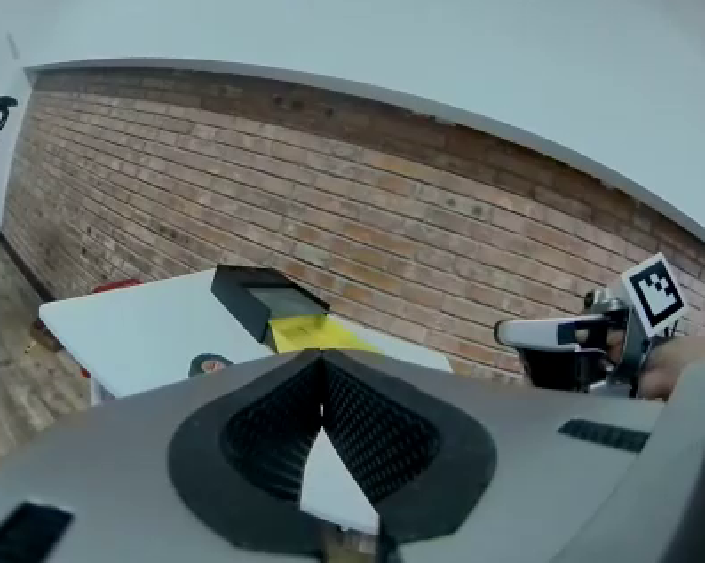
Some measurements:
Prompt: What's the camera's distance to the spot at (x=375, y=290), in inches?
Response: Close to 32.6 inches.

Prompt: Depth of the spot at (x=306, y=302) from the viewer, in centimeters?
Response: About 69.3 centimeters from the camera.

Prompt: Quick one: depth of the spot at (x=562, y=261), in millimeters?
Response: Approximately 761 millimeters.

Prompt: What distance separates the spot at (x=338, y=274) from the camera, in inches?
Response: Around 32.6 inches.

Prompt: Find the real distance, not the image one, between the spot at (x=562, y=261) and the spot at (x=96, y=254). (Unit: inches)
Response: It's about 72.5 inches.

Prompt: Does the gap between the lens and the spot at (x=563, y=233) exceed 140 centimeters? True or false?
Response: false

